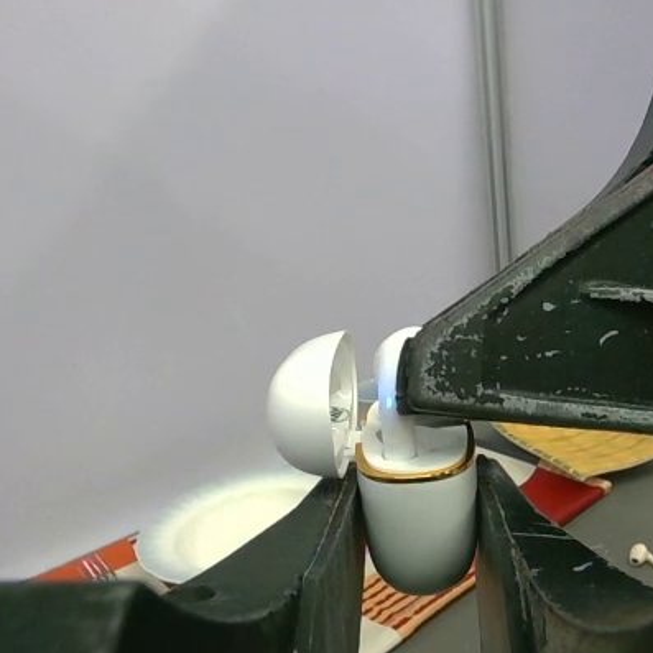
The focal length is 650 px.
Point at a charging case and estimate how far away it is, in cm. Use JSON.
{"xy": [416, 484], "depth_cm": 11.0}
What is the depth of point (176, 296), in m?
0.709
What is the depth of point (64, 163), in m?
0.614
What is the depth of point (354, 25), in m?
0.797
